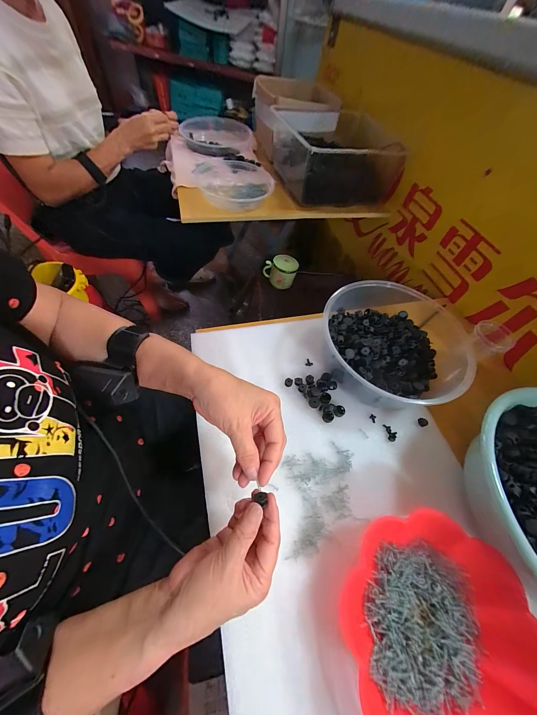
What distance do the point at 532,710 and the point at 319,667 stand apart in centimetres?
19.9

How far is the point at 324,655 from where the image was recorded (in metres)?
0.26

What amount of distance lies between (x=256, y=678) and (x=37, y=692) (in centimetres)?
19.2

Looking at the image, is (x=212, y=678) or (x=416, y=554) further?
(x=212, y=678)

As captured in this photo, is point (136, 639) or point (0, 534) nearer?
point (0, 534)

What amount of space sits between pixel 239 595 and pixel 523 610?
12.10 inches

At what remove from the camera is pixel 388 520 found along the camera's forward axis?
0.30 meters

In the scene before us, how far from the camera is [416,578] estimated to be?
0.957 ft

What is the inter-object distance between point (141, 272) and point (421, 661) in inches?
49.15

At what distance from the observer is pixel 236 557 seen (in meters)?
0.23

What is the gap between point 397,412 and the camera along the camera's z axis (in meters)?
0.42

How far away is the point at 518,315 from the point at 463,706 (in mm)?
586

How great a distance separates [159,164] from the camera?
0.92 meters

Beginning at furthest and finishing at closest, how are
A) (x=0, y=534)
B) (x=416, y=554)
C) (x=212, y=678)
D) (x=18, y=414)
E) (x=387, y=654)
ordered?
1. (x=212, y=678)
2. (x=416, y=554)
3. (x=387, y=654)
4. (x=18, y=414)
5. (x=0, y=534)

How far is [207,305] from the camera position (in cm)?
138.2

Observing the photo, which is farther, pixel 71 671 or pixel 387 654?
pixel 387 654

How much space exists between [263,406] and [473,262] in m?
0.64

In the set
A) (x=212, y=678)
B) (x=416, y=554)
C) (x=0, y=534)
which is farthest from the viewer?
(x=212, y=678)

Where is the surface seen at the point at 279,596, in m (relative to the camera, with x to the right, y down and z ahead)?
(0.013, 0.276, 0.284)

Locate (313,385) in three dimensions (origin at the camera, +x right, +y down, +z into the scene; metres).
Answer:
(0.080, 0.049, 0.434)

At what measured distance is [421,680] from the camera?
0.25 m

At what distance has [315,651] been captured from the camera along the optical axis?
26.3cm

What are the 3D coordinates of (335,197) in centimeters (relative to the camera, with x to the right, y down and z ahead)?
(24.1, -57.1, 88.3)
